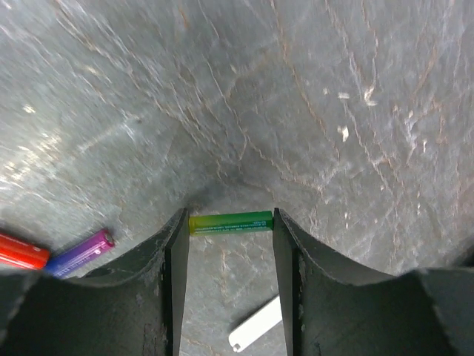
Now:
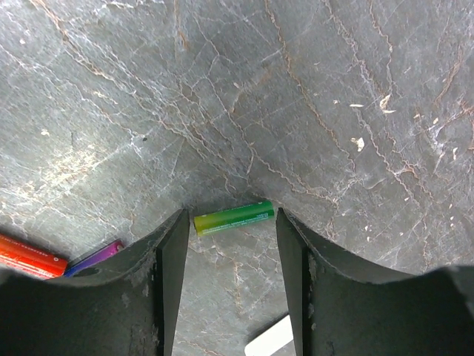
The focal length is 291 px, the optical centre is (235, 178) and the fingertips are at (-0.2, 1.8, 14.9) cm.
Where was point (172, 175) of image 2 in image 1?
[166, 160]
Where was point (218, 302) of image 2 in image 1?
[205, 291]
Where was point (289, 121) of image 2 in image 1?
[282, 108]
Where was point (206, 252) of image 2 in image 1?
[195, 240]
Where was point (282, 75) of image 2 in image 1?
[278, 62]
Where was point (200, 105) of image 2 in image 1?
[197, 89]
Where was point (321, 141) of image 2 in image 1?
[310, 130]
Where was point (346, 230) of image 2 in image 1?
[328, 217]
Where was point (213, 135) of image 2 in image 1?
[209, 120]
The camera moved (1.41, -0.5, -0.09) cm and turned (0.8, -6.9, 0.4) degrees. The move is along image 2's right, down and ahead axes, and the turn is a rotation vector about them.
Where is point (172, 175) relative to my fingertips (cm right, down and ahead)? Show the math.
Match in image 1: (166, 160)
Lens distortion: small
Without the rotation = (166, 160) rotated by (-0.8, 6.9, -0.4) degrees = (202, 165)
Parallax in x = 202 - 172 = 30 px
Pixels from centre = 202 - 235 = -33 px
Depth = (focal length × move right - pixels from centre × move ahead) / parallax = (291 × 1.41 - (-33) × (-0.09)) / 30 = (410.31 - 2.97) / 30 = 407.34 / 30 = 13.6 cm
Right of the camera = (x - centre x) × depth / focal length = (172 - 235) × 13.6 / 291 = -2.9 cm
Down from the camera = (y - centre y) × depth / focal length = (175 - 178) × 13.6 / 291 = -0.1 cm
Offset = (right, down, depth) - fingertips = (-2.9, -0.1, 13.6) - (-0.2, 1.8, 14.9) = (-2.7, -1.9, -1.3) cm
Between the fingers? no
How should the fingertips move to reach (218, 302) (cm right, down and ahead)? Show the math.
Match in image 1: (205, 291)
Lens distortion: small
Without the rotation = (205, 291) rotated by (-0.8, 6.9, -0.4) degrees = (241, 295)
Parallax in x = 241 - 218 = 23 px
Pixels from centre = 241 - 235 = 6 px
Depth = (focal length × move right - pixels from centre × move ahead) / parallax = (291 × 1.41 - 6 × (-0.09)) / 23 = (410.31 - (-0.54)) / 23 = 410.85 / 23 = 17.9 cm
Right of the camera = (x - centre x) × depth / focal length = (218 - 235) × 17.9 / 291 = -1.0 cm
Down from the camera = (y - centre y) × depth / focal length = (302 - 178) × 17.9 / 291 = 7.6 cm
Offset = (right, down, depth) - fingertips = (-1.0, 7.6, 17.9) - (-0.2, 1.8, 14.9) = (-0.8, 5.8, 3.0) cm
Between the fingers? no
